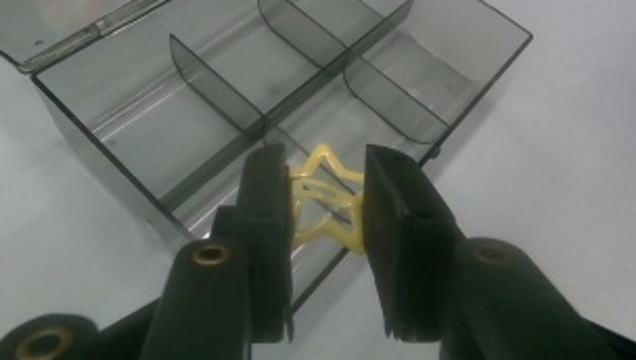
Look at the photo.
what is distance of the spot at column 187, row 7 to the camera 0.196 m
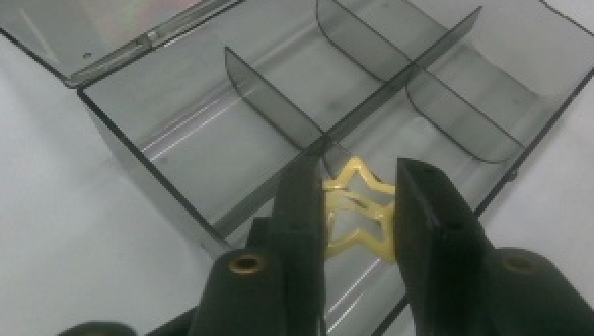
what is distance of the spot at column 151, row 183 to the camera 0.145 m
